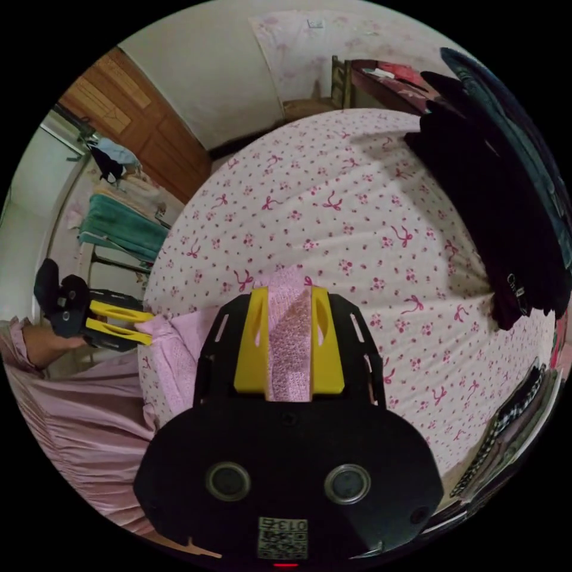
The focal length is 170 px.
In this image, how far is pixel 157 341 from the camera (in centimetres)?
24.4

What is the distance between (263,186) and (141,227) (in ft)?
2.125

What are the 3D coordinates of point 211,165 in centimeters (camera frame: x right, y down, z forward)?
(-80.9, -133.8, 139.4)

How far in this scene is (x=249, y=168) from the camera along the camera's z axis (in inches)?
10.21

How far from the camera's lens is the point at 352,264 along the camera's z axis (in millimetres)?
204

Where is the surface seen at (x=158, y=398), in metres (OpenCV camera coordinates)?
(-0.254, 0.215, 0.230)

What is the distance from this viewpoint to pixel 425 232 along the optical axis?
18.8cm

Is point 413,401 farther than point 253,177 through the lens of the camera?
No

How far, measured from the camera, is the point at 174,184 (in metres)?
0.907

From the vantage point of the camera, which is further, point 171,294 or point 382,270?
point 171,294

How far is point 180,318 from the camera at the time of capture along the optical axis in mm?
239

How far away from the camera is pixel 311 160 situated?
238 millimetres

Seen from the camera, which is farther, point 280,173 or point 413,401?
point 280,173

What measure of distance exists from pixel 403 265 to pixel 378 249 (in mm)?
41

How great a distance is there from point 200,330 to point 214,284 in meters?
0.073

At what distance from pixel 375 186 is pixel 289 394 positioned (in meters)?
0.329

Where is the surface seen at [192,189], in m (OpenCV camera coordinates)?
(-0.782, -0.835, 1.108)

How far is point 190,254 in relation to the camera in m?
0.253

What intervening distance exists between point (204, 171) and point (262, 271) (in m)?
1.729

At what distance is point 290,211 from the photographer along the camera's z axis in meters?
0.230

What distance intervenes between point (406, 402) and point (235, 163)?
0.499 m
